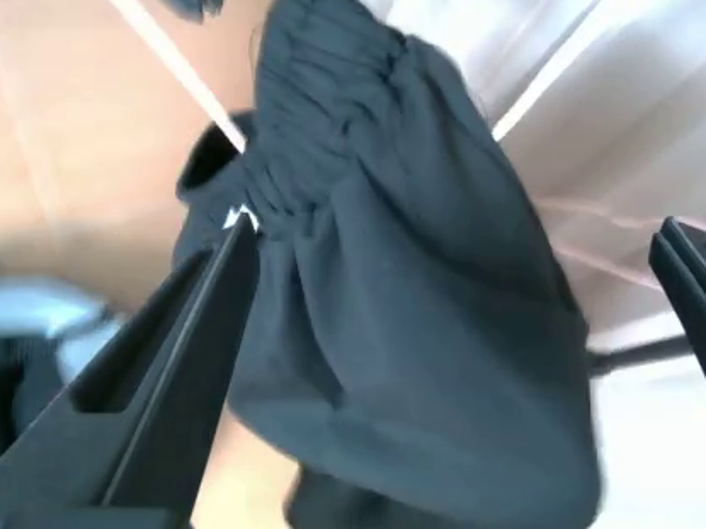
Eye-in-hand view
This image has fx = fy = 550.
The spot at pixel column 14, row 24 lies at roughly 140.1 cm from the camera.
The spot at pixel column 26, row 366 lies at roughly 105.1 cm from the camera.
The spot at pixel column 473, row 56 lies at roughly 107.0 cm from the camera.
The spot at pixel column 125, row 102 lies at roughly 141.8 cm from the camera.
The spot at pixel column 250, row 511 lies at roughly 122.4 cm from the camera.
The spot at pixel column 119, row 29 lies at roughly 146.7 cm from the camera.
